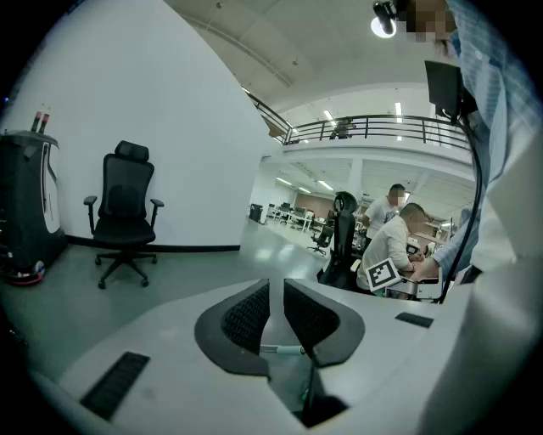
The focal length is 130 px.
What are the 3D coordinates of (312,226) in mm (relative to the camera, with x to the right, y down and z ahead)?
(1691, 361, 5319)

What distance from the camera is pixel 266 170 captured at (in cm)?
448.2

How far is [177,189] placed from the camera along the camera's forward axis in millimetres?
1190

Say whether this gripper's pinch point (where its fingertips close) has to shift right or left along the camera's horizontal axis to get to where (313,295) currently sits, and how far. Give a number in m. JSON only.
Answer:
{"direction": "right", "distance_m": 0.019}

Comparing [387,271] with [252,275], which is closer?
[387,271]

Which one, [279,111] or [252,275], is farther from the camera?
[279,111]

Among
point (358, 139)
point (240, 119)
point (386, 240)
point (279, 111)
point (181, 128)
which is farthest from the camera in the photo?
point (279, 111)

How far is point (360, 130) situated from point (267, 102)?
13.317ft

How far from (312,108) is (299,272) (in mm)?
5728

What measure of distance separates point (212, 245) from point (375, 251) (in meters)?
1.808

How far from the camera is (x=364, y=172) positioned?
8.296 ft

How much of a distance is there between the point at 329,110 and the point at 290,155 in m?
2.893

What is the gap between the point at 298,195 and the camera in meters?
6.085

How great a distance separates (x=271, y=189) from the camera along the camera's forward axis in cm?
486.7

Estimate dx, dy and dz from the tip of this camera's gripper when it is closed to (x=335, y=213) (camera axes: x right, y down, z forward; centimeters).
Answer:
(45.3, -8.5, 77.9)

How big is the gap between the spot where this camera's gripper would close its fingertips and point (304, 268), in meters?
2.151

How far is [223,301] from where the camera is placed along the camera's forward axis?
69 mm

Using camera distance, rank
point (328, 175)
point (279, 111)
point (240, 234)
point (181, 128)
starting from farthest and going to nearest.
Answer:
point (279, 111) > point (328, 175) > point (240, 234) > point (181, 128)

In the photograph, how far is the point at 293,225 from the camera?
5.426m

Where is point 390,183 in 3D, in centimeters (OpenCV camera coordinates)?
(289.7, -86.0, 244.3)

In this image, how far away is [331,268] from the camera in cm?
87.4

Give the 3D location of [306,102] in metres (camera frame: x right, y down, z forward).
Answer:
(1.281, -4.397, 3.811)

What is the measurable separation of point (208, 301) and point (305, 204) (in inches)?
237.86

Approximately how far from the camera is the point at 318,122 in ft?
9.911

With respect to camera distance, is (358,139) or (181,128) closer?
(181,128)

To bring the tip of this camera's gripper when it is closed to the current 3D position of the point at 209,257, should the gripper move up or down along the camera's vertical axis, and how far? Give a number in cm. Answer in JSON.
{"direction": "down", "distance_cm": 45.6}

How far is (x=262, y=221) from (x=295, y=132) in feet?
10.907
